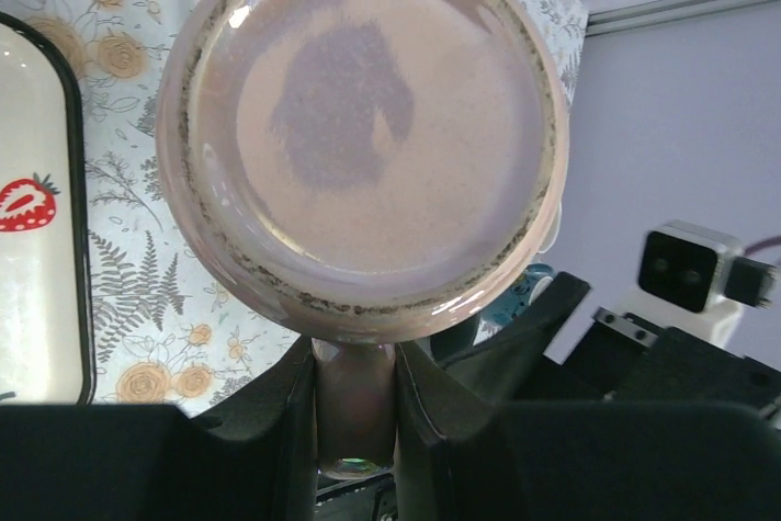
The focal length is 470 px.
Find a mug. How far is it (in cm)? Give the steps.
Position in the image: (352, 158)
Edges: (185, 239), (544, 239)
Span in the image = 544 - 185 = 359 px
Physical span ≈ 6.6 cm
Distance = focal length · physical span / span in the image = 470 · 6.6 / 359 = 8.6 cm
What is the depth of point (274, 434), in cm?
6.5
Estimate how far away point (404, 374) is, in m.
0.102
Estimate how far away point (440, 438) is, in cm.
6.2
